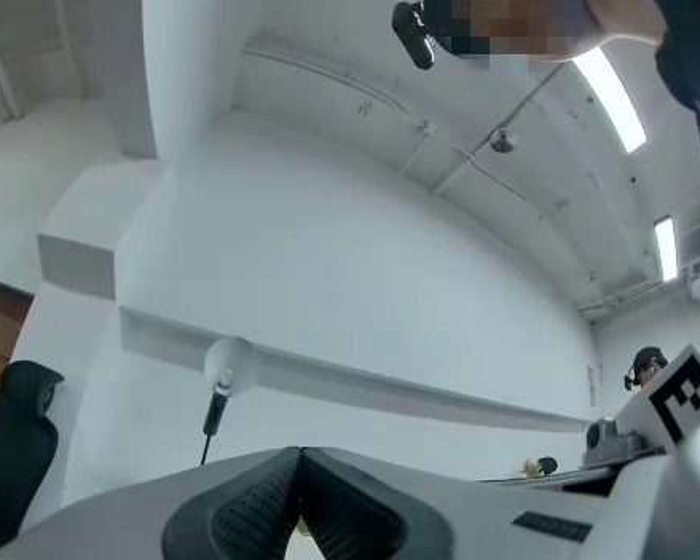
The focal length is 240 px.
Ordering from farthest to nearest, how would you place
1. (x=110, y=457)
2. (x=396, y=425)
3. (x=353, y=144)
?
(x=353, y=144) → (x=396, y=425) → (x=110, y=457)

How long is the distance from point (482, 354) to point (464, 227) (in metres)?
1.109

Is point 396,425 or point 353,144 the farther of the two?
point 353,144

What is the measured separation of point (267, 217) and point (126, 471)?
131.6 centimetres

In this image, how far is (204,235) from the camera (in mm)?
969

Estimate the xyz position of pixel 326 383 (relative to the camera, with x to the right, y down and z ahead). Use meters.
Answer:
(-0.102, 0.490, 1.069)

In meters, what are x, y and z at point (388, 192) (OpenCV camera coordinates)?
(0.281, -0.629, 1.762)

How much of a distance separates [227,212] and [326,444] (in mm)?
1202

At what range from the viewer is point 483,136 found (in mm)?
1615

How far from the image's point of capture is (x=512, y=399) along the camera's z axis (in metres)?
1.457

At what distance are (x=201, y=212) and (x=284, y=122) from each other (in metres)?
1.104

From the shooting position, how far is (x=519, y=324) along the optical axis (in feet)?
6.173

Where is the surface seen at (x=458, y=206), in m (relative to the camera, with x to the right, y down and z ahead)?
(0.981, -0.675, 2.188)

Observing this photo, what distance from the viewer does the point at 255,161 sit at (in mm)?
1336

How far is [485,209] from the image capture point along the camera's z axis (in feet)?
7.049

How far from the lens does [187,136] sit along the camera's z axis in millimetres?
1063

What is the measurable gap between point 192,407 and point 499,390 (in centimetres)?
179.6

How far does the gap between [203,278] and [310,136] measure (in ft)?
4.538

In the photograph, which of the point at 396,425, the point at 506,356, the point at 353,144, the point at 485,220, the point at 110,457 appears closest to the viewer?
the point at 110,457

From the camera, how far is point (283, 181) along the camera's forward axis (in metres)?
1.346

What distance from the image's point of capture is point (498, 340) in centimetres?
162.4

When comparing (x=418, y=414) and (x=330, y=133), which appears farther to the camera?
(x=330, y=133)

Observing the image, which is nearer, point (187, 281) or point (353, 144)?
point (187, 281)
